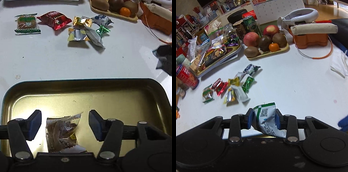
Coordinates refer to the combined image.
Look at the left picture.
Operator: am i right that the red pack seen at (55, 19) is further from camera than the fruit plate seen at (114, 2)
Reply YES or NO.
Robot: NO
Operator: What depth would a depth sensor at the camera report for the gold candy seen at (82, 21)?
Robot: 0.355 metres
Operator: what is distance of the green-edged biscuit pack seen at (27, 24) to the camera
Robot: 0.312 metres
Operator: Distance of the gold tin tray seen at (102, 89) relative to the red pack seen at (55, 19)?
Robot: 0.208 metres
